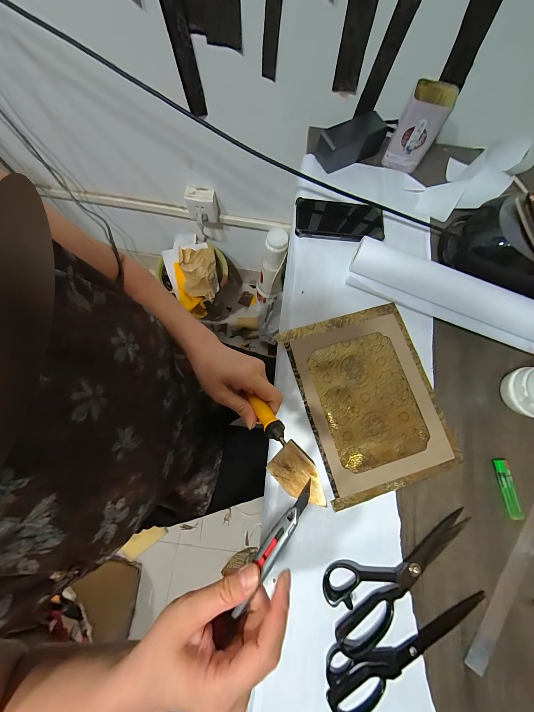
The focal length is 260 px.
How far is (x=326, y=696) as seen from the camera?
0.324m

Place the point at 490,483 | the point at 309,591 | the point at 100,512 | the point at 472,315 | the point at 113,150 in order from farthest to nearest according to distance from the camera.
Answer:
the point at 113,150
the point at 472,315
the point at 490,483
the point at 309,591
the point at 100,512

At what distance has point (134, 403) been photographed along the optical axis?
0.863ft

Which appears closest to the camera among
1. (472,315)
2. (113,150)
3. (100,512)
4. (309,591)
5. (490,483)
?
(100,512)

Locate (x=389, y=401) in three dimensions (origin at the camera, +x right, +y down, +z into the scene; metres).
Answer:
(0.199, 0.073, 0.419)

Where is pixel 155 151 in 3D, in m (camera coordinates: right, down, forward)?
(-0.300, -0.553, 0.696)

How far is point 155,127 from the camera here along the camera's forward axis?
0.637 meters

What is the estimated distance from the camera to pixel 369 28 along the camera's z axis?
39.5 cm

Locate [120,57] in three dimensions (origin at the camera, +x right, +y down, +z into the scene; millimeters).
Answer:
(-297, -606, 523)

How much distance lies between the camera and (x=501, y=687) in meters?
0.337

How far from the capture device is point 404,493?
0.387 metres

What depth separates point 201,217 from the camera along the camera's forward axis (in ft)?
2.689

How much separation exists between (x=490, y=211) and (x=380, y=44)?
1.124ft

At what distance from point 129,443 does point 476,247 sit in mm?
588

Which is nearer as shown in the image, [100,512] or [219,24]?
[100,512]

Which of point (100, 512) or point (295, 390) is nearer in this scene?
point (100, 512)

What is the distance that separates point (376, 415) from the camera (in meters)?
0.412

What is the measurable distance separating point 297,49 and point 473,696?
44.66 inches

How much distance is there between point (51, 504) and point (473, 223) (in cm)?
68.3

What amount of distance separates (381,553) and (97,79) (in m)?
1.037

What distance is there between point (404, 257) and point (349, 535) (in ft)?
1.456

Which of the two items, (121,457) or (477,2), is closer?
(121,457)

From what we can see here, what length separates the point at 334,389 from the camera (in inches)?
16.56
